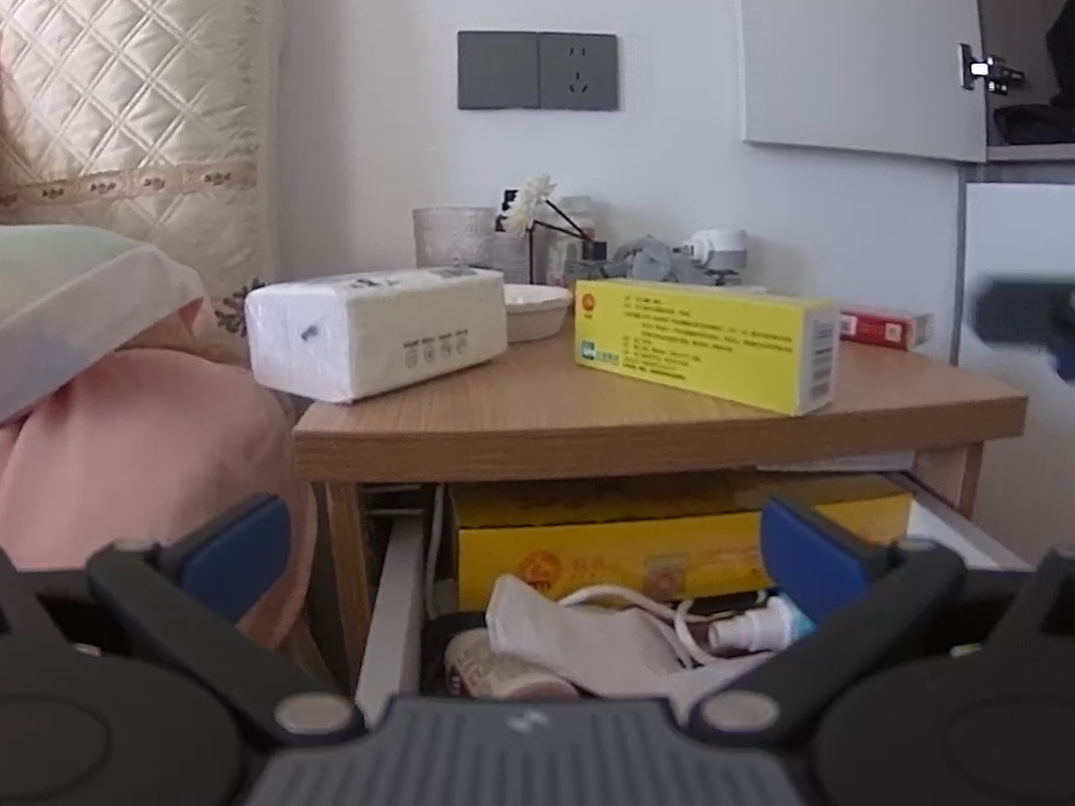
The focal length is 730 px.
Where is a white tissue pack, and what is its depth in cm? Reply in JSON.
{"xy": [335, 339], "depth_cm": 35.3}
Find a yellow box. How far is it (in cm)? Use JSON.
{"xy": [732, 344], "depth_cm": 35.5}
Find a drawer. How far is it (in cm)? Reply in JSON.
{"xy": [389, 671], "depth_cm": 25.6}
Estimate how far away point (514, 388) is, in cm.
38.9
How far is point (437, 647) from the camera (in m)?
0.33
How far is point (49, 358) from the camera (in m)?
0.34
